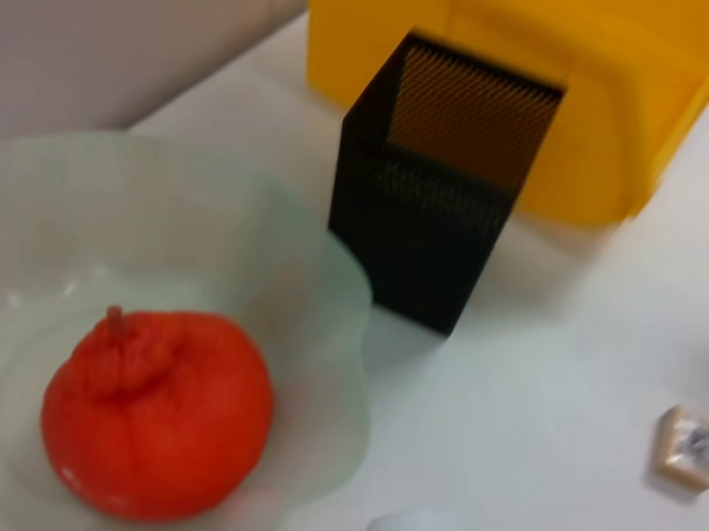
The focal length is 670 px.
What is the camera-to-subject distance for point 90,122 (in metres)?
0.367

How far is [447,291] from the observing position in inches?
11.76

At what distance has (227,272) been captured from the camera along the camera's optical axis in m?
0.316

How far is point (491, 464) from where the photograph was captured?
0.293 meters

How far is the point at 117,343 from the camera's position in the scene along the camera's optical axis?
0.227 m

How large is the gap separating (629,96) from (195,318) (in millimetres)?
203

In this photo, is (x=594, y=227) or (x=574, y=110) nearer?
(x=574, y=110)

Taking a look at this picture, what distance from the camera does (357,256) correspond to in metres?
0.307

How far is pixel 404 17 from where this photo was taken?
0.336 metres

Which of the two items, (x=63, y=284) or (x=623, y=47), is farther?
(x=623, y=47)

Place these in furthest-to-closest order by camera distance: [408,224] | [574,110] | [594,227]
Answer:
[594,227]
[574,110]
[408,224]

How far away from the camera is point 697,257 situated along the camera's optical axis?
0.378 meters

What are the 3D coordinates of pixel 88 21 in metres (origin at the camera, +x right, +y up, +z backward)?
(-0.124, 0.118, -0.325)

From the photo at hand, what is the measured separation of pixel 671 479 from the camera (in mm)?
297

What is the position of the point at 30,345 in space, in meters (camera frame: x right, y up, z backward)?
(-0.137, -0.034, -0.296)

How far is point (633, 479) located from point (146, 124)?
31.0cm

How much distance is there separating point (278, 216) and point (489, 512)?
154mm

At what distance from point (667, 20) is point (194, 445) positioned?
0.346 metres

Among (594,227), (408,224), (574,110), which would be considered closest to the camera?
(408,224)

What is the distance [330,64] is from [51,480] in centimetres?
26.1

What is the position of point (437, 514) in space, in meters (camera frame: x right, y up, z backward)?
(0.037, -0.101, -0.277)

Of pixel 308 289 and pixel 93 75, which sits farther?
pixel 93 75

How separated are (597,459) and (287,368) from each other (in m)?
0.143
